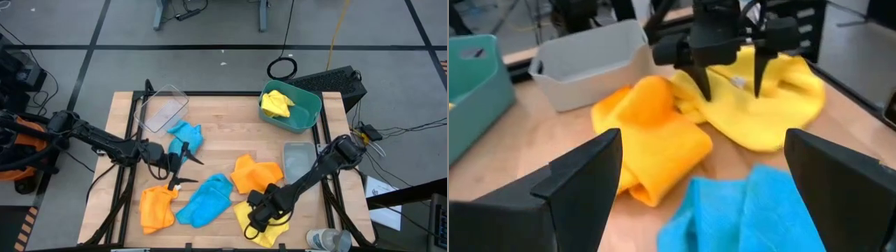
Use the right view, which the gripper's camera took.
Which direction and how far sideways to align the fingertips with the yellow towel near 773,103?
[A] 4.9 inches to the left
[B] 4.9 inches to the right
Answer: [B]
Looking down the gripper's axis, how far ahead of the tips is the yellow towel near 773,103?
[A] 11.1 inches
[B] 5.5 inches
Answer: [A]
